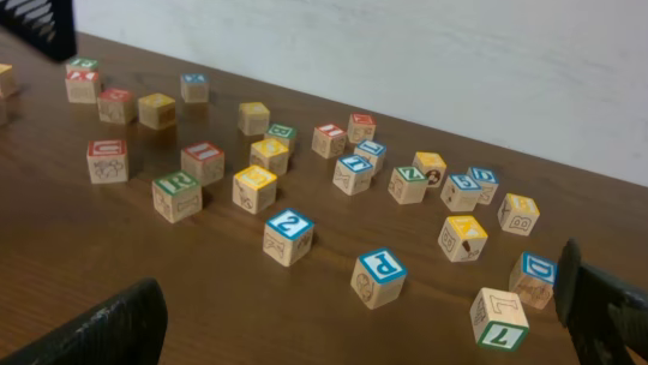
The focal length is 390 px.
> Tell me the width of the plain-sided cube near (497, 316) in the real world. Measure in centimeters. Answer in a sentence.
A grasp on the plain-sided cube near (497, 316) requires a jaw opening of about 4.1 centimeters.
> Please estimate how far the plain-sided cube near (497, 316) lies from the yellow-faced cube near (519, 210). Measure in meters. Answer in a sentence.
The plain-sided cube near (497, 316) and the yellow-faced cube near (519, 210) sit about 0.158 meters from each other.
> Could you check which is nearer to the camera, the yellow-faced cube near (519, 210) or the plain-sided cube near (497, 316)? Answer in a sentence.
In this photo, of the yellow-faced cube near (519, 210) and the plain-sided cube near (497, 316), the one closer to the camera is the plain-sided cube.
